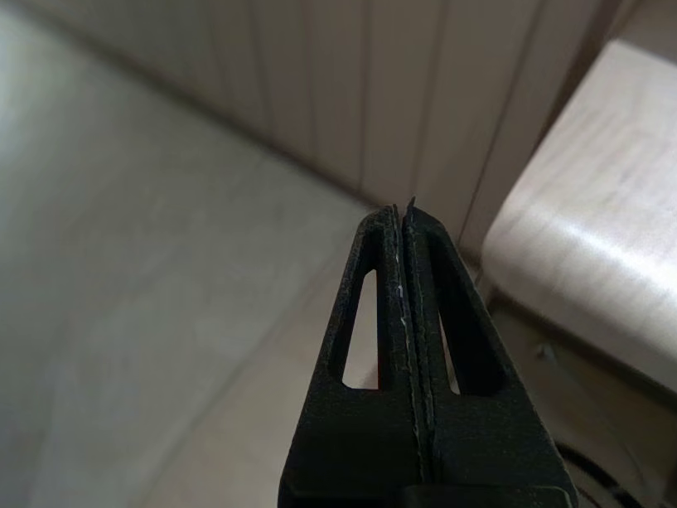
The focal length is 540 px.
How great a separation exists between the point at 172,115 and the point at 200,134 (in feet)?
0.291

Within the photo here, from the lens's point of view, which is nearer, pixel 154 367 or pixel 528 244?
pixel 528 244

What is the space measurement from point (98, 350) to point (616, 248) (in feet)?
3.001

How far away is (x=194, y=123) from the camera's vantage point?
4.045ft

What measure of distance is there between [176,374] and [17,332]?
0.311m

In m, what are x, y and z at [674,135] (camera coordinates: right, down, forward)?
(0.248, -0.087, 0.388)

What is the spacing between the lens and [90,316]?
3.344 feet

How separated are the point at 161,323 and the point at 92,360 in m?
0.136

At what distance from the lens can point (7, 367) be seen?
983 millimetres

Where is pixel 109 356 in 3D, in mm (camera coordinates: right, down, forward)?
(-415, 187, 992)

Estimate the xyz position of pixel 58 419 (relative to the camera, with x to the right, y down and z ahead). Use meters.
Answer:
(-0.485, 0.287, 0.947)

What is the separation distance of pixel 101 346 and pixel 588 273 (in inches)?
35.26

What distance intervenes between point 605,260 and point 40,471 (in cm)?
94.6

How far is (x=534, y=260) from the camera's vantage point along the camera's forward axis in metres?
0.365

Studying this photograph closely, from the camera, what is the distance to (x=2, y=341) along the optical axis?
100.1 centimetres

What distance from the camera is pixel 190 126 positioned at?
4.038 feet

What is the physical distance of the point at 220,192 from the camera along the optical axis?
1.151 m

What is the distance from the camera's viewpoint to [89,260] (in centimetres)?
107.0

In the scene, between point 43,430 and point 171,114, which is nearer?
point 43,430

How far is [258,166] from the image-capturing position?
117.5 centimetres

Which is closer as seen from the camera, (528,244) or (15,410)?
(528,244)

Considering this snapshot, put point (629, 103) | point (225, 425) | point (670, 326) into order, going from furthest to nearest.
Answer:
point (225, 425)
point (629, 103)
point (670, 326)

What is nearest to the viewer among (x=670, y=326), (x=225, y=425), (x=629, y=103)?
(x=670, y=326)
